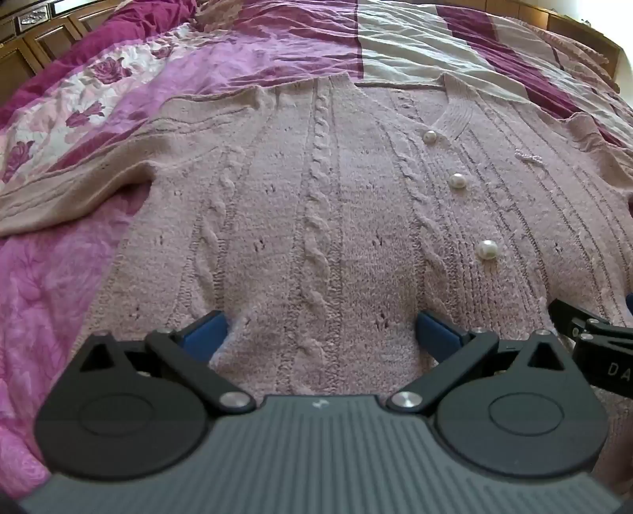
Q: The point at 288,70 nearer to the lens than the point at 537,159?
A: Nope
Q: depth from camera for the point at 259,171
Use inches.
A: 8.8
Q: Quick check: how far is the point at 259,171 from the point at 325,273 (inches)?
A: 4.3
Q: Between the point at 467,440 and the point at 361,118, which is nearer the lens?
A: point at 467,440
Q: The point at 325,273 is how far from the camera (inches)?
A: 6.2
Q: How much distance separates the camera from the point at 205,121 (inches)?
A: 11.5
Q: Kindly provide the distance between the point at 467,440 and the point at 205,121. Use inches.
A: 13.5
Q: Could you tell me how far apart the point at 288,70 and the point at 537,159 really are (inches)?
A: 14.7
